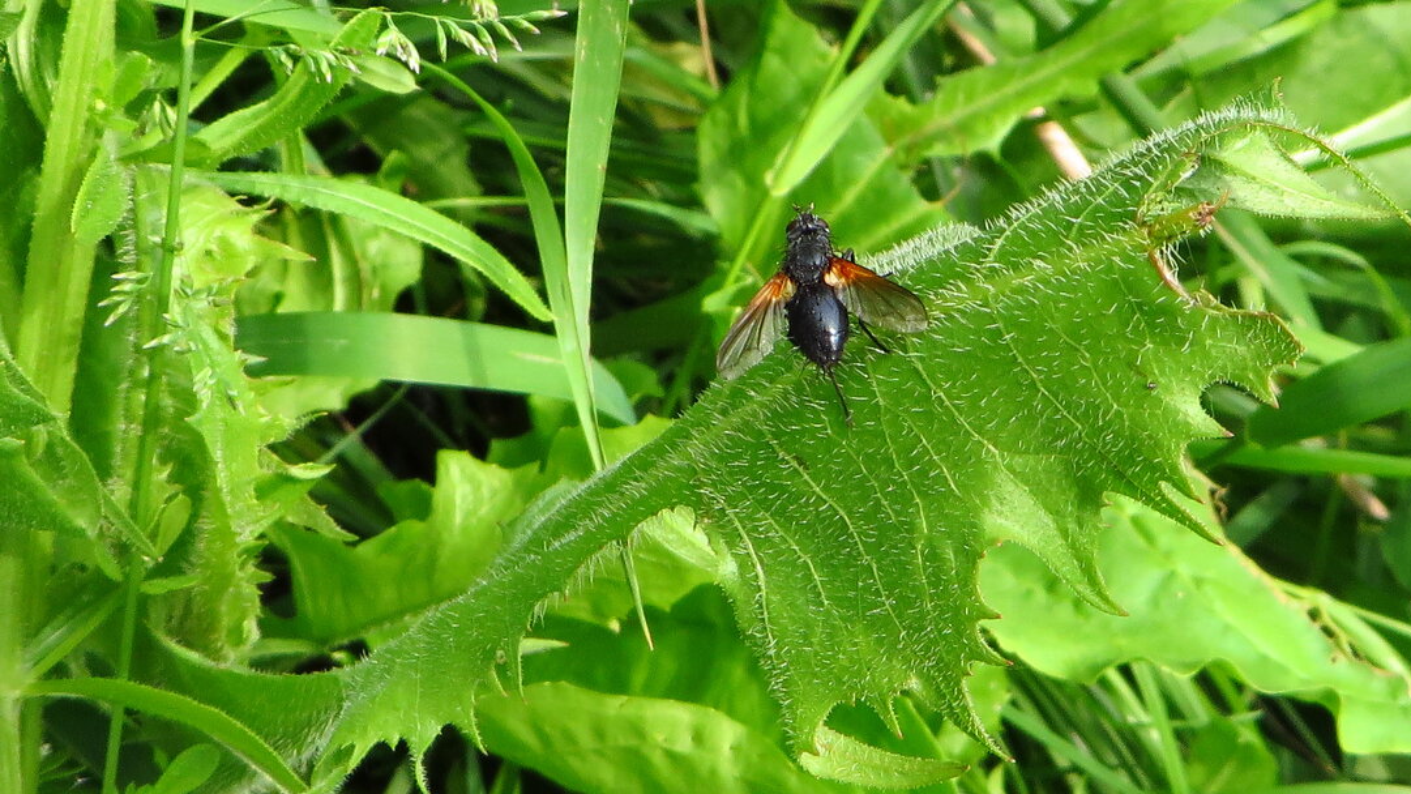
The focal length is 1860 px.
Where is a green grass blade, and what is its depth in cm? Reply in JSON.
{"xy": [422, 353], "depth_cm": 11.2}
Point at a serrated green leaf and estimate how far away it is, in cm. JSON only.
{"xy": [896, 470], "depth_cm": 8.9}
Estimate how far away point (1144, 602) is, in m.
0.12
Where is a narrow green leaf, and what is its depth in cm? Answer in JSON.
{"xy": [1230, 634], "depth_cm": 12.0}
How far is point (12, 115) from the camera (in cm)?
9.5
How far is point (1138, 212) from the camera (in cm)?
8.0
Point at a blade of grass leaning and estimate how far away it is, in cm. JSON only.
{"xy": [561, 290], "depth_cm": 10.5}
